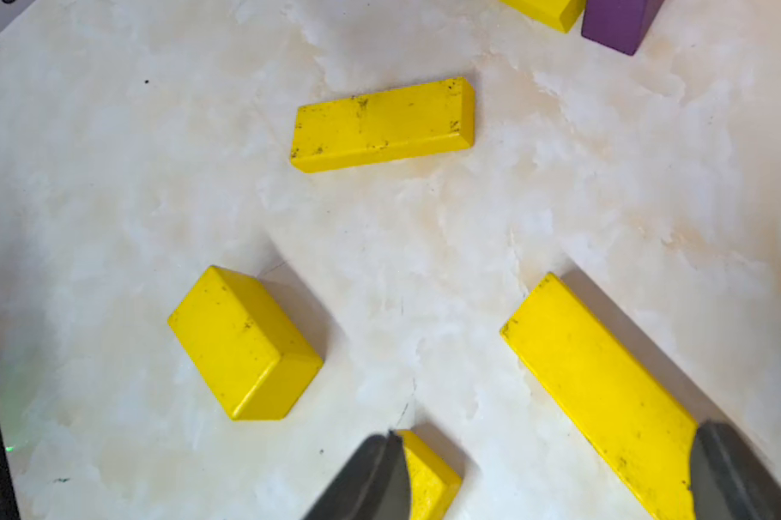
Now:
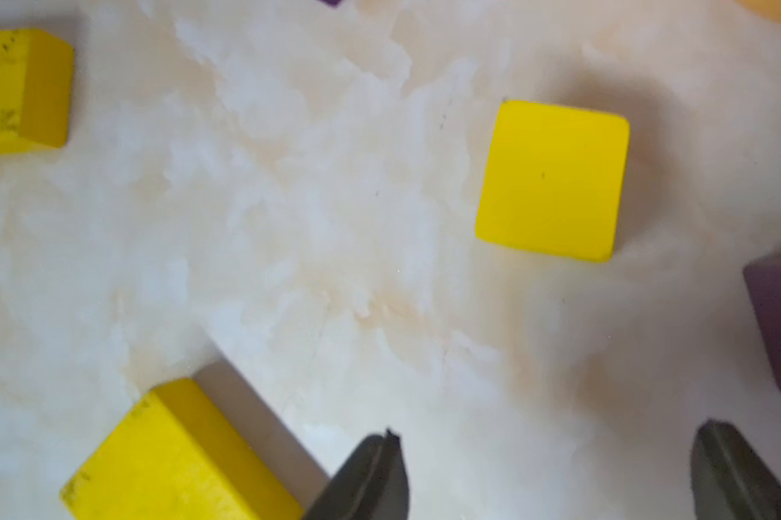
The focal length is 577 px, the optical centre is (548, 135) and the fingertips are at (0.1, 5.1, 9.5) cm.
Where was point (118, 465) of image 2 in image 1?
[533, 315]
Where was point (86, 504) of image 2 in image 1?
[516, 336]
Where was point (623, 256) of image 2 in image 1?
out of view
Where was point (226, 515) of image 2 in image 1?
[603, 345]
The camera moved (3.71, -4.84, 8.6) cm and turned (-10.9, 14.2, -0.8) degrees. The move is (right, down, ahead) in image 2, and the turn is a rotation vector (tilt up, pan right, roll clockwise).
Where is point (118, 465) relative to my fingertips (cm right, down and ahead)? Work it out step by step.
In image 1: (533, 315)
Lens distortion: small
Corrected for the turn = (533, 315) rotated by (10.9, -14.2, 0.8) degrees = (387, 203)
Parallax in x = 387 - 118 = 269 px
Pixels from centre = 387 - 548 = -161 px
Depth = (focal length * move right - pixels from centre * move ahead) / parallax = (577 * 3.71 - (-161) * 8.6) / 269 = (2140.67 - (-1384.6)) / 269 = 3525.27 / 269 = 13.1 cm
Right of the camera: about -9.8 cm
Down from the camera: about 7.0 cm
From the fingertips = (right, down, depth) - fingertips = (-9.8, 7.0, 13.1) - (0.1, 5.1, 9.5) = (-9.9, 1.9, 3.6) cm
If I closed now, would that point be between the fingertips? no
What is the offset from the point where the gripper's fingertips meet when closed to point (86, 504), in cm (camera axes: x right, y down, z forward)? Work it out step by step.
In image 1: (516, 336)
Lens distortion: small
Corrected for the turn = (516, 336) rotated by (10.9, -14.2, 0.8) degrees = (370, 223)
Parallax in x = 370 - 86 = 284 px
Pixels from centre = 370 - 548 = -178 px
Depth = (focal length * move right - pixels from centre * move ahead) / parallax = (577 * 3.71 - (-178) * 8.6) / 284 = (2140.67 - (-1530.8)) / 284 = 3671.47 / 284 = 12.9 cm
Right of the camera: about -10.3 cm
Down from the camera: about 7.7 cm
From the fingertips = (right, down, depth) - fingertips = (-10.3, 7.7, 12.9) - (0.1, 5.1, 9.5) = (-10.4, 2.6, 3.4) cm
If I closed now, would that point be between the fingertips? no
